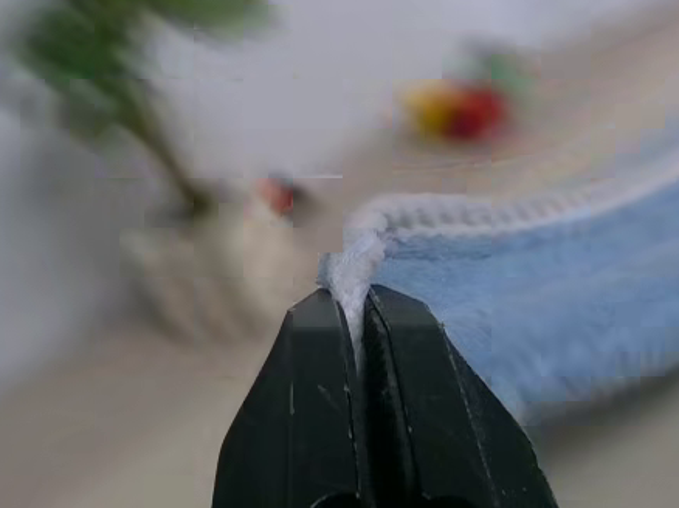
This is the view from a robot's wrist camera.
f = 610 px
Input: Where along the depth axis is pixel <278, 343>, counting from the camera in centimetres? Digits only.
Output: 7.9
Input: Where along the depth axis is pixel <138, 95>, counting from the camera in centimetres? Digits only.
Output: 38.4
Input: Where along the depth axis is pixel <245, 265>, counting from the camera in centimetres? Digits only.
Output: 41.9
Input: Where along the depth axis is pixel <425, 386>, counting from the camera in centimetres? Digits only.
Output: 7.1
